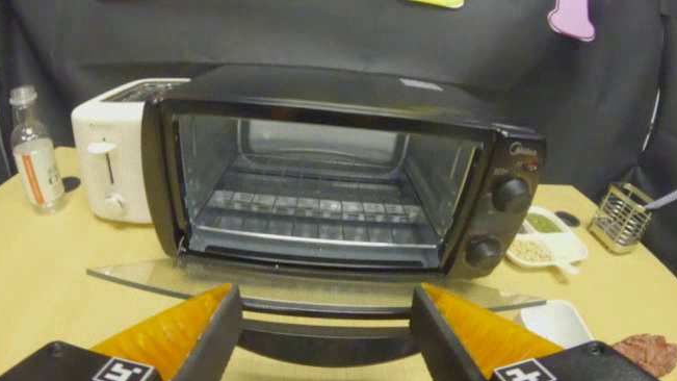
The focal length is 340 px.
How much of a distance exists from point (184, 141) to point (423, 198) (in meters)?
0.270

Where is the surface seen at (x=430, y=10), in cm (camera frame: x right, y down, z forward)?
(18.0, -38.9, 53.6)

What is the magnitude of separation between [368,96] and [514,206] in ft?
0.569

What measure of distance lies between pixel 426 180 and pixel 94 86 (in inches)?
24.85

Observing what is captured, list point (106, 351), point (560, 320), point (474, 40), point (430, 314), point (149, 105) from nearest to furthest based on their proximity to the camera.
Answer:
point (106, 351)
point (430, 314)
point (149, 105)
point (560, 320)
point (474, 40)

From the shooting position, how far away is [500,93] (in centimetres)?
62.2

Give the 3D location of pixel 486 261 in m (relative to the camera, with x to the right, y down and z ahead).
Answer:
(0.145, 0.083, 0.301)

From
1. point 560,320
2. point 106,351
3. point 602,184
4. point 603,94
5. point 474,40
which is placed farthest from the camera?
point 602,184

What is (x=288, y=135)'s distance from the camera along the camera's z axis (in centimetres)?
48.6

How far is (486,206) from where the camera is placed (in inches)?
10.98

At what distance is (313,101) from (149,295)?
26.0cm

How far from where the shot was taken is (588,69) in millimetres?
597

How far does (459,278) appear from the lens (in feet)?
1.098

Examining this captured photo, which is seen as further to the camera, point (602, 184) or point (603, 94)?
point (602, 184)

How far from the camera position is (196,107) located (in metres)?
0.230

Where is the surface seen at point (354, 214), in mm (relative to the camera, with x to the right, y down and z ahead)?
(18, 33, 387)

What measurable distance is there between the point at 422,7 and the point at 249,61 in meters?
0.351

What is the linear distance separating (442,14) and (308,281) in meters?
0.586

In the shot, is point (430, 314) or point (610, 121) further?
point (610, 121)

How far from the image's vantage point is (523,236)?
16.81 inches

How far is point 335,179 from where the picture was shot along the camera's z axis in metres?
0.459

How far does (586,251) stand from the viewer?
394 mm

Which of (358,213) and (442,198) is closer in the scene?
(442,198)
